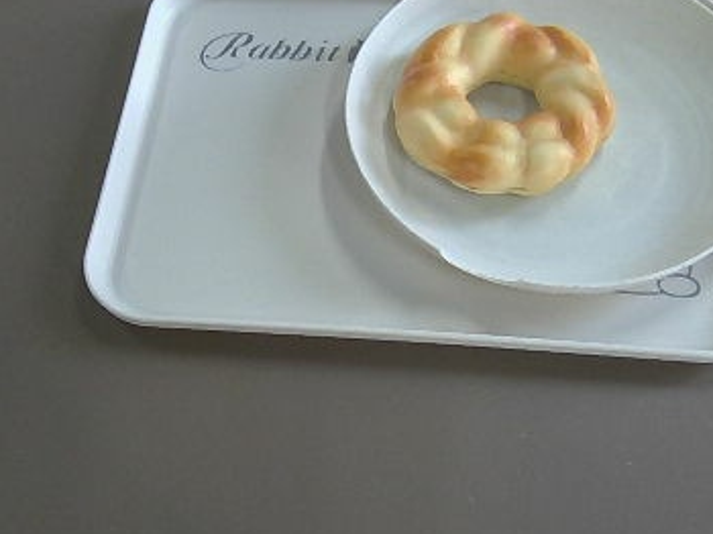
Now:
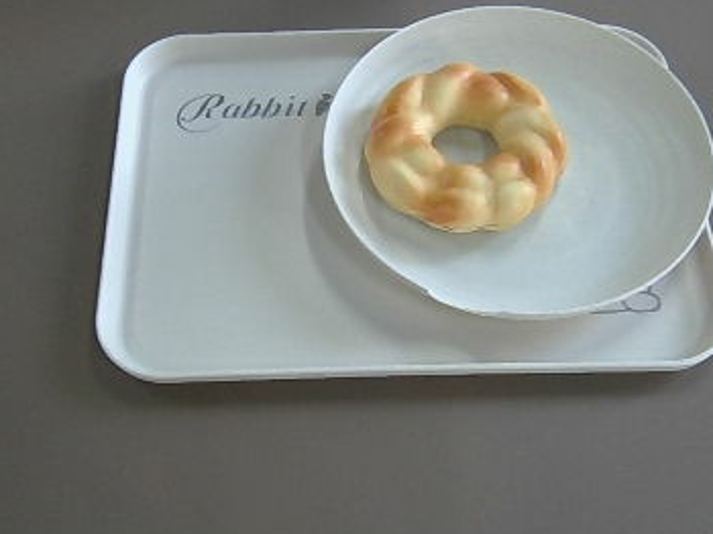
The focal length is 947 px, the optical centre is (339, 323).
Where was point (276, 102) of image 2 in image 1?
[307, 45]
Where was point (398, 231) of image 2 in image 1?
[419, 188]
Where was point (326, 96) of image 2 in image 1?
[360, 42]
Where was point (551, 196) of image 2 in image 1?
[590, 163]
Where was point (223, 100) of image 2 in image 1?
[251, 40]
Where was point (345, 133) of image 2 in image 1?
[373, 80]
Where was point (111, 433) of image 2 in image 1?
[88, 373]
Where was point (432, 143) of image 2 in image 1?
[467, 97]
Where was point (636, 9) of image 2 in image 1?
out of view
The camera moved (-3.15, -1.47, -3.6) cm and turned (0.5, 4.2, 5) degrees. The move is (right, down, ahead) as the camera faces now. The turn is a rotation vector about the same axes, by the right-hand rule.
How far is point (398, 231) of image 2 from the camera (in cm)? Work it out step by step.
In image 1: (419, 188)
Lens distortion: small
Without the rotation = (419, 188) rotated by (-0.5, -4.2, -5) degrees = (338, 193)
Disparity in x = 338 - 398 = -60 px
Pixels from centre = 338 - 339 = -1 px
Depth = (focal length × move right - pixels from centre × move ahead) / disparity = (947 × (-3.15) - (-1) × (-3.6)) / (-60) = (-2983.05 - 3.6) / (-60) = -2986.65 / (-60) = 49.8 cm
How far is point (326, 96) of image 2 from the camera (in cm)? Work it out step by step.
In image 1: (360, 42)
Lens distortion: small
Without the rotation = (360, 42) rotated by (-0.5, -4.2, -5) degrees = (266, 53)
Disparity in x = 266 - 326 = -60 px
Pixels from centre = 266 - 339 = -73 px
Depth = (focal length × move right - pixels from centre × move ahead) / disparity = (947 × (-3.15) - (-73) × (-3.6)) / (-60) = (-2983.05 - 262.8) / (-60) = -3245.85 / (-60) = 54.1 cm
